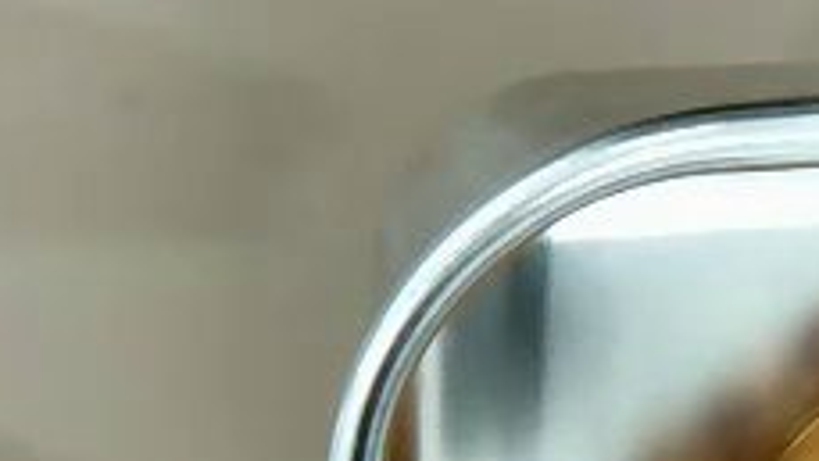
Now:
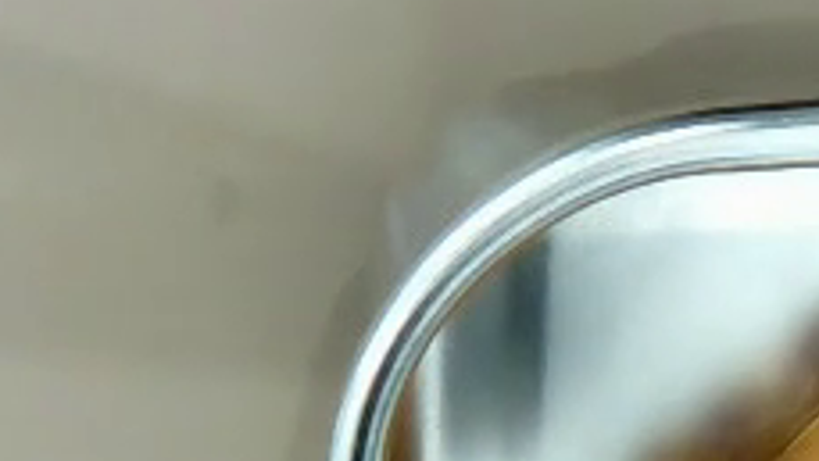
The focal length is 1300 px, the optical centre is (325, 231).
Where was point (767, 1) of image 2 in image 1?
out of view
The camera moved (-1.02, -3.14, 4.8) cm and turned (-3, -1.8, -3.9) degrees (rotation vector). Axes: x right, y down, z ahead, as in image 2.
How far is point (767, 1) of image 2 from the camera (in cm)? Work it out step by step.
In image 1: out of view, so can't triangulate
Depth by eye ≈ 15.7 cm
